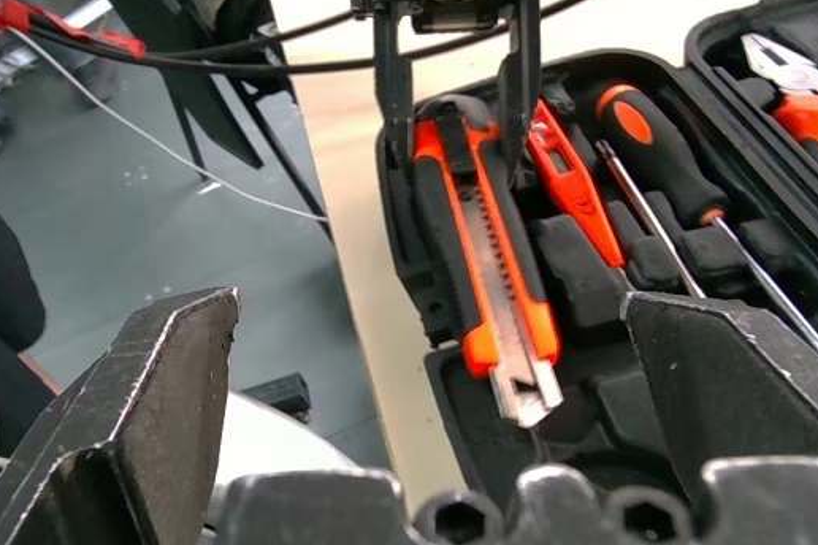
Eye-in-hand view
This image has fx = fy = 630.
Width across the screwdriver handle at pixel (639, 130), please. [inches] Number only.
0.9
